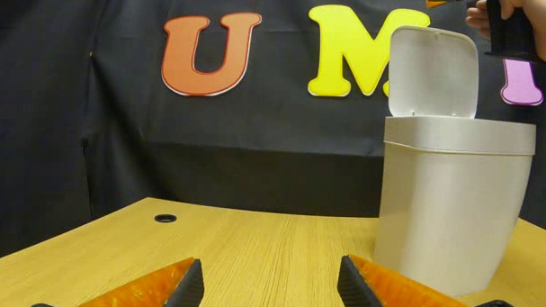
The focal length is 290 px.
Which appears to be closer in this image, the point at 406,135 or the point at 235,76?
the point at 406,135

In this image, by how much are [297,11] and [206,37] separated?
0.270 metres

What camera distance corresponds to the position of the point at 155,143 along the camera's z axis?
2.435 ft

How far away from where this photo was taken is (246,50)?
0.730m

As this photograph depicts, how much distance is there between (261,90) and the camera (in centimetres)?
72.4

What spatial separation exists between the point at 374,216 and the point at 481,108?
0.438 metres

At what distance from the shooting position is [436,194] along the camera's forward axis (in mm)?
286

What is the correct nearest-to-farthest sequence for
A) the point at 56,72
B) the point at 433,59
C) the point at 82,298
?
the point at 82,298 → the point at 433,59 → the point at 56,72

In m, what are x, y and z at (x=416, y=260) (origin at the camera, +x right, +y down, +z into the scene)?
(0.176, 0.151, 0.302)

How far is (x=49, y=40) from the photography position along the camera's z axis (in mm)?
558

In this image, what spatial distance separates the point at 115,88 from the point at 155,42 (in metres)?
0.193

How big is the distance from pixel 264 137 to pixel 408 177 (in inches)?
17.17

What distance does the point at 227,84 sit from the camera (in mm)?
731

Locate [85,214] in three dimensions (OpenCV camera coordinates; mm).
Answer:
(-594, 225, 756)

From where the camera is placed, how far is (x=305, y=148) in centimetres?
69.8

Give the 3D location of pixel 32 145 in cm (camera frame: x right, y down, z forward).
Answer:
(-64.9, -1.9, 57.6)

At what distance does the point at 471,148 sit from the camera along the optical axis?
0.265 m

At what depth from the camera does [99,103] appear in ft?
2.413

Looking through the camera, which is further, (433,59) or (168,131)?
(168,131)

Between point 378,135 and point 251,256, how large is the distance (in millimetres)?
444

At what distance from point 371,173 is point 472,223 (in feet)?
1.283

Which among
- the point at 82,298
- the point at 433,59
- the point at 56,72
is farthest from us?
the point at 56,72
